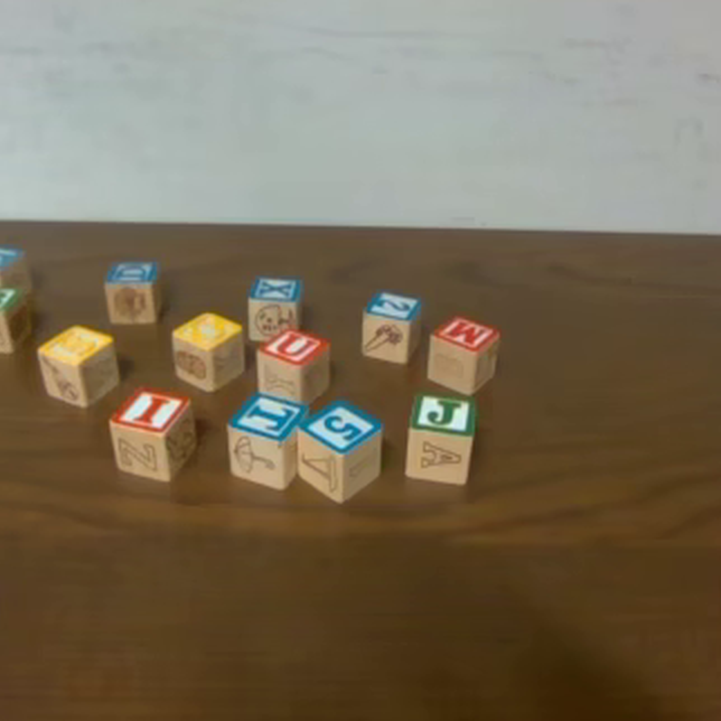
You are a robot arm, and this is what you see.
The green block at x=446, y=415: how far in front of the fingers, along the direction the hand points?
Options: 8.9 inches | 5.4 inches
8.9 inches
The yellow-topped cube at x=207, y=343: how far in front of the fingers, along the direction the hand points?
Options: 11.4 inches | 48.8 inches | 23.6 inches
11.4 inches
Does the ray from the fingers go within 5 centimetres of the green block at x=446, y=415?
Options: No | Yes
No
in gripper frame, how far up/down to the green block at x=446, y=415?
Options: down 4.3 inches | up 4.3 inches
down 4.3 inches
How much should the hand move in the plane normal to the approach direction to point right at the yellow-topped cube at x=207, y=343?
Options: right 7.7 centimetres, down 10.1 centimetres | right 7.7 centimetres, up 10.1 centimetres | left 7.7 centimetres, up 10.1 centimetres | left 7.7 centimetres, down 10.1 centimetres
left 7.7 centimetres, down 10.1 centimetres
